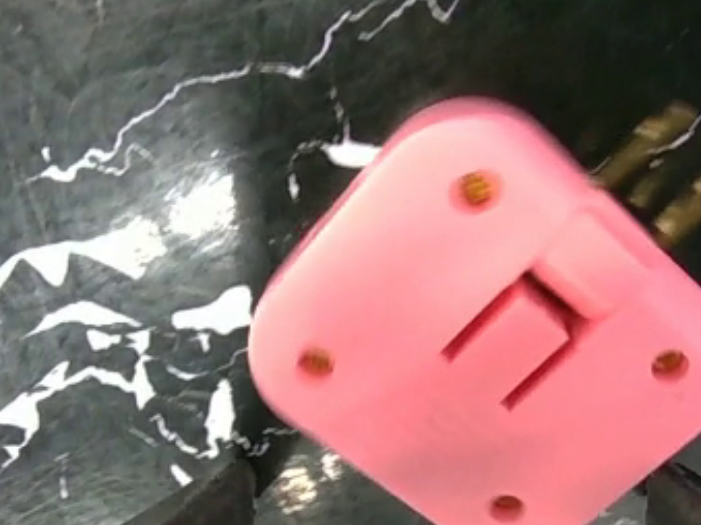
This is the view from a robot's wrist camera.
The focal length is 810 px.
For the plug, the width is 8 centimeters.
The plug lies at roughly 12 centimeters from the camera.
